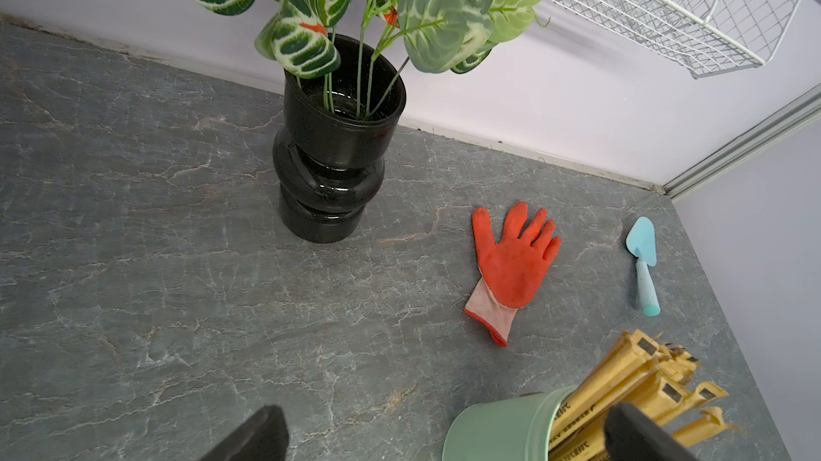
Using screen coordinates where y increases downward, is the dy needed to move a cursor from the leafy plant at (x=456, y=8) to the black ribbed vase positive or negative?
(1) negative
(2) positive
2
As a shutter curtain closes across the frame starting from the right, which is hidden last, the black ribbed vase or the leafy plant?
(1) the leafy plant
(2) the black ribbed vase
2
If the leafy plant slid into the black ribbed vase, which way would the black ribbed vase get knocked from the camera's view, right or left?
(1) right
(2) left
2
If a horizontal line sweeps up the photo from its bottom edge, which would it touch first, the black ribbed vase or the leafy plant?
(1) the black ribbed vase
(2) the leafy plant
1
